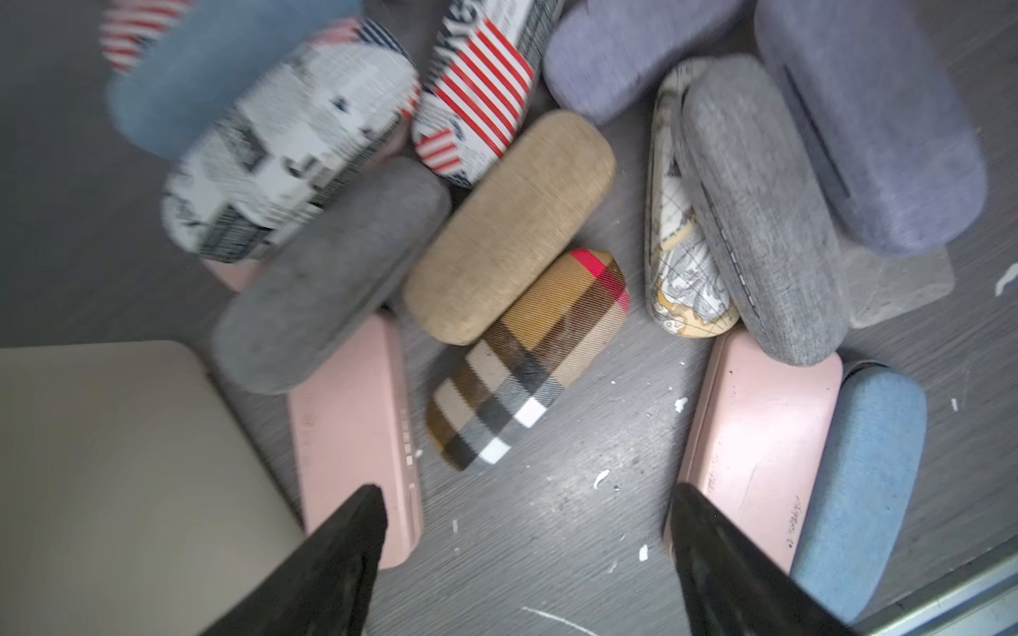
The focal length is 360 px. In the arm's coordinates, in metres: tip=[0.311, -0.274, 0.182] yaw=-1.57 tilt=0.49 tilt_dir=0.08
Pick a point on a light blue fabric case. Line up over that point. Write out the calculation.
Light blue fabric case: pixel (865, 484)
Where the gripper would land: (527, 400)
Gap right in the image ≈ 0.213 m
Gap up in the image ≈ -0.053 m
Image right, in the arm's axes = (cos(yaw), sin(yaw)) = (cos(-1.57), sin(-1.57)) = (0.001, -1.000)
Image up, in the arm's axes = (-sin(yaw), cos(yaw)) = (1.000, 0.001)
Move = gap right × image right + gap up × image up = 0.213 × (0.001, -1.000) + (-0.053) × (1.000, 0.001) = (-0.053, -0.213) m
Target = tip + move = (0.311, -0.274) + (-0.053, -0.213) = (0.258, -0.487) m
Distance to move = √((-0.053)² + (-0.213)²) = 0.219 m
Lined up before the move (within 0.02 m)? 0.219 ≥ 0.02, so no
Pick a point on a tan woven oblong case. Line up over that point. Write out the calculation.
Tan woven oblong case: pixel (509, 226)
Where the gripper would land: (527, 400)
Gap right in the image ≈ -0.010 m
Gap up in the image ≈ 0.098 m
Image right, in the arm's axes = (cos(yaw), sin(yaw)) = (cos(-1.57), sin(-1.57)) = (0.001, -1.000)
Image up, in the arm's axes = (-sin(yaw), cos(yaw)) = (1.000, 0.001)
Move = gap right × image right + gap up × image up = -0.010 × (0.001, -1.000) + 0.098 × (1.000, 0.001) = (0.098, 0.010) m
Target = tip + move = (0.311, -0.274) + (0.098, 0.010) = (0.409, -0.264) m
Distance to move = √(0.098² + 0.010²) = 0.099 m
Lined up before the move (within 0.02 m)? 0.099 ≥ 0.02, so no
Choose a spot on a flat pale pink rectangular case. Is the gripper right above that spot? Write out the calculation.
Flat pale pink rectangular case: pixel (356, 440)
Where the gripper would land: (527, 400)
Gap right in the image ≈ -0.108 m
Gap up in the image ≈ -0.026 m
Image right, in the arm's axes = (cos(yaw), sin(yaw)) = (cos(-1.57), sin(-1.57)) = (0.001, -1.000)
Image up, in the arm's axes = (-sin(yaw), cos(yaw)) = (1.000, 0.001)
Move = gap right × image right + gap up × image up = -0.108 × (0.001, -1.000) + (-0.026) × (1.000, 0.001) = (-0.026, 0.108) m
Target = tip + move = (0.311, -0.274) + (-0.026, 0.108) = (0.285, -0.166) m
Distance to move = √((-0.026)² + 0.108²) = 0.111 m
Lined up (within 0.02 m)? 0.111 ≥ 0.02, so no
